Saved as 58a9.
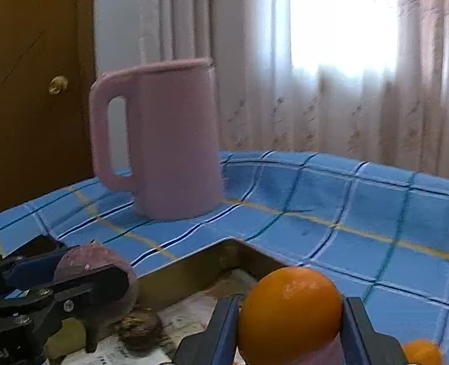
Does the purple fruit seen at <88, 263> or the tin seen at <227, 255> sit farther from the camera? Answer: the tin
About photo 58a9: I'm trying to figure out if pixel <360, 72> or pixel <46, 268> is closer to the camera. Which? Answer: pixel <46, 268>
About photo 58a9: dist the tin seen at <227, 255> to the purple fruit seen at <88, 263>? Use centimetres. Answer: 17.2 cm
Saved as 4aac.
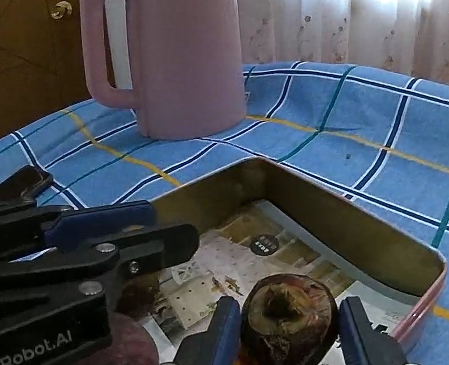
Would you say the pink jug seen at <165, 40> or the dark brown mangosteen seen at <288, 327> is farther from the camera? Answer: the pink jug
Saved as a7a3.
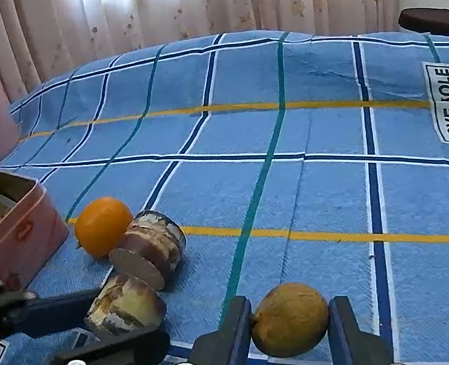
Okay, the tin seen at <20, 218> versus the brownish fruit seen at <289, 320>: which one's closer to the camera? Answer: the brownish fruit
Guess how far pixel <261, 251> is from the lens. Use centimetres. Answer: 18.4 cm
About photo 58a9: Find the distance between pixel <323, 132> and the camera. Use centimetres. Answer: 125.2 cm
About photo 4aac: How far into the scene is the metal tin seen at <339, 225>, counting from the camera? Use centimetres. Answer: 18.8 cm
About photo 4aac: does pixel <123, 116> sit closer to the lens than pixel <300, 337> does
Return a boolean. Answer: false
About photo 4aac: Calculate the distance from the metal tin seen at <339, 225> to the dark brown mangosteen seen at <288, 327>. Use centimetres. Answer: 9.8 cm
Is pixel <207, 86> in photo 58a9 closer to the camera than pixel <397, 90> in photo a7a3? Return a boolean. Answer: false
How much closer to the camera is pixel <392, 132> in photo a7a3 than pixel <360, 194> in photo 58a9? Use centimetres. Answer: 15.9 cm
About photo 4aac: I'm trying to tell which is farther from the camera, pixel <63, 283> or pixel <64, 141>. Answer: pixel <64, 141>
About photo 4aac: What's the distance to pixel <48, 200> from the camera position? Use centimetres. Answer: 30.5 cm
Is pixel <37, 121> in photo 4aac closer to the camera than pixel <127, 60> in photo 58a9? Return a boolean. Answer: true
